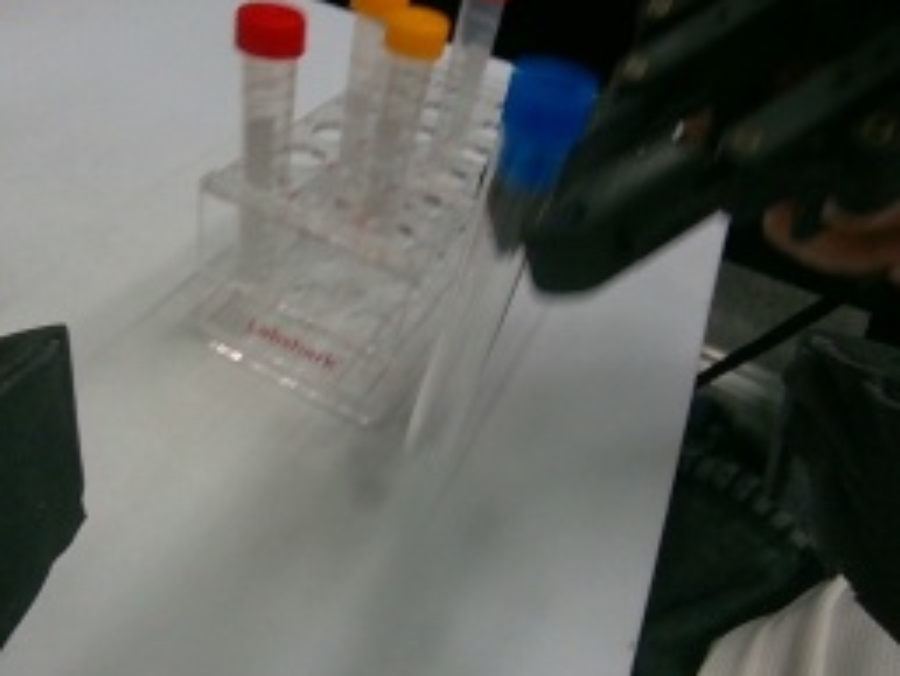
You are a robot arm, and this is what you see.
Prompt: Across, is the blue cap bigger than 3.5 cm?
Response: no

